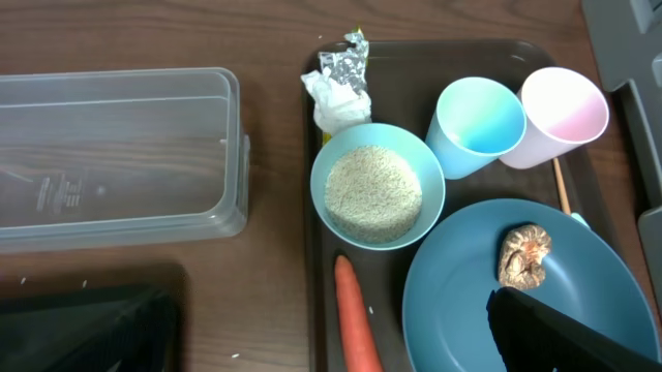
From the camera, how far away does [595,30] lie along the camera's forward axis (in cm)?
42.3

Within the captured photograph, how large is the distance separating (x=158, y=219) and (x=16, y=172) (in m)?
0.238

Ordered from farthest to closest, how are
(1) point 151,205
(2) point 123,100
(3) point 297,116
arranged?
(3) point 297,116
(1) point 151,205
(2) point 123,100

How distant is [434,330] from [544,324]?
0.809 ft

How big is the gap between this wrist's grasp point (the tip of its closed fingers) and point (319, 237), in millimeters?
233

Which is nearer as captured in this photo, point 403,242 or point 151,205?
point 403,242

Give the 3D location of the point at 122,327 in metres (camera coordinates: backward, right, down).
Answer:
(-0.073, -0.046, 0.031)

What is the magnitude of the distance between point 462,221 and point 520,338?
0.753 ft

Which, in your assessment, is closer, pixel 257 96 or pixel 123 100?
pixel 123 100

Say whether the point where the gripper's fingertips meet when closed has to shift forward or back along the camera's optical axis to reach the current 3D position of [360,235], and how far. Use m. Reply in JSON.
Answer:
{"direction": "forward", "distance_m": 0.225}

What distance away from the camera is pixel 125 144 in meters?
0.358

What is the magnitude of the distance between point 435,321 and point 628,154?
0.967 feet

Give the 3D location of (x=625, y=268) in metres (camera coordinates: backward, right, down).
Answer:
(-0.276, 0.242, 0.068)

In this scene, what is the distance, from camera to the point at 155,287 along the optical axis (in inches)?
12.19

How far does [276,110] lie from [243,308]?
21.1 cm

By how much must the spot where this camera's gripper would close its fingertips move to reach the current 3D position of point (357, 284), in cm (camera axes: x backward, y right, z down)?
(-20.3, 2.2, 5.4)

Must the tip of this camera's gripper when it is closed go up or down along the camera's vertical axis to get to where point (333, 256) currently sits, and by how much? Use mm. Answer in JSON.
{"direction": "down", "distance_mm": 33}

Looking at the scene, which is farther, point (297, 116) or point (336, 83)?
point (297, 116)

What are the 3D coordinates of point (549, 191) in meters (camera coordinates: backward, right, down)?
(-0.350, 0.227, 0.005)

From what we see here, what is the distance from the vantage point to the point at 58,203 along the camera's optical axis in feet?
1.096

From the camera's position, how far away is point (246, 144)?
34.9 centimetres

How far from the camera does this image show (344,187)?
33.4 centimetres

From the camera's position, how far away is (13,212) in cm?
33.0

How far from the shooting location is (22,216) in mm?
329

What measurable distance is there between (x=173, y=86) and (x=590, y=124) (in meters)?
0.367

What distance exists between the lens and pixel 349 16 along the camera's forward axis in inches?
16.97

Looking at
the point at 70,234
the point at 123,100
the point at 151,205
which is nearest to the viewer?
the point at 70,234
